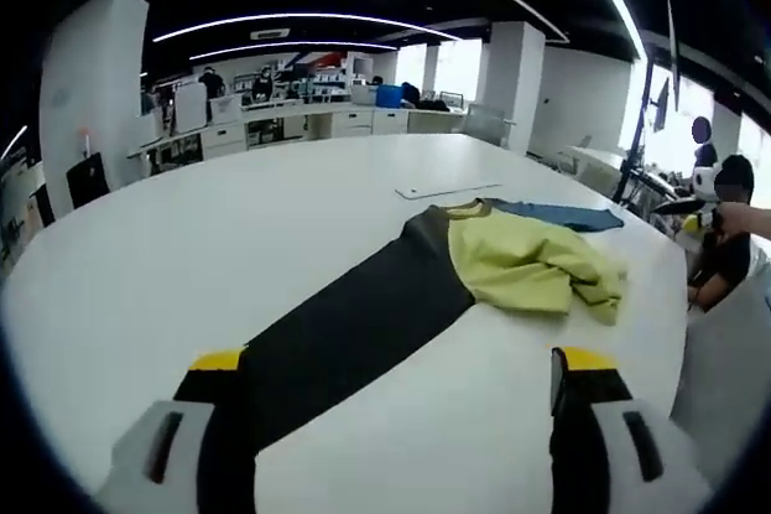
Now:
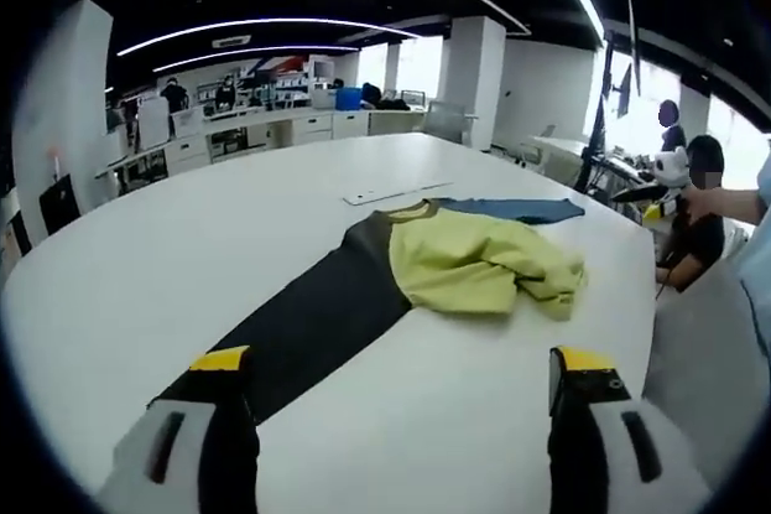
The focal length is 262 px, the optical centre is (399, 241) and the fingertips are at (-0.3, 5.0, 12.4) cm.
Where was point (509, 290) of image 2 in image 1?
[566, 292]
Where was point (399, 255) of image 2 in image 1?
[459, 251]
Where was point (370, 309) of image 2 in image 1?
[435, 300]
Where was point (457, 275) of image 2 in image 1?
[516, 274]
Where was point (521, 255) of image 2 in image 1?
[576, 259]
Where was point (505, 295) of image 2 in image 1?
[562, 296]
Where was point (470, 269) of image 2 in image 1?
[528, 269]
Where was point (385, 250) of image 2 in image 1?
[445, 245]
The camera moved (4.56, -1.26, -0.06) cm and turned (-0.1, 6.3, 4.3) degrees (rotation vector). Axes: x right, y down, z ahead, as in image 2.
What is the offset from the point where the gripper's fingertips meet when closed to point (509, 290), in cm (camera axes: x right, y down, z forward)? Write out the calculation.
In image 1: (566, 292)
Lens distortion: too large to triangulate
Estimated depth ≈ 29.1 cm
Right of the camera ≈ 13.2 cm
Down from the camera ≈ 6.0 cm
Offset = (right, down, depth) - fingertips = (13.2, 6.0, 29.1) - (-0.3, 5.0, 12.4) = (13.5, 1.0, 16.7) cm
Between the fingers? no
